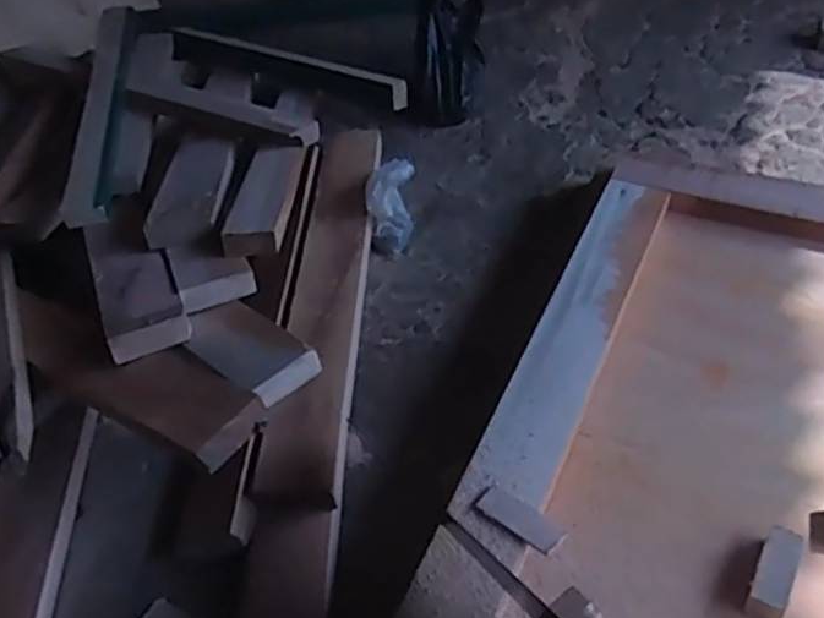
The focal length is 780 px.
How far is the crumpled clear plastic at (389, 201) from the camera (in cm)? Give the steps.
Opposite edges: (390, 160), (387, 255)
Physical size ≈ 12.9 cm
Size in pixels = √((390 − 387)² + (255 − 160)²) = 95 px
Distance from the camera = focal length × physical size ÷ size in pixels = 780 × 12.9 ÷ 95 = 105.9 cm
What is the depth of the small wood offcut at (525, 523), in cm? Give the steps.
Opposite edges: (481, 494), (559, 544)
Physical size ≈ 8.1 cm
Size in pixels = √((559 − 481)² + (544 − 494)²) = 93 px
Distance from the camera = focal length × physical size ÷ size in pixels = 780 × 8.1 ÷ 93 = 67.9 cm
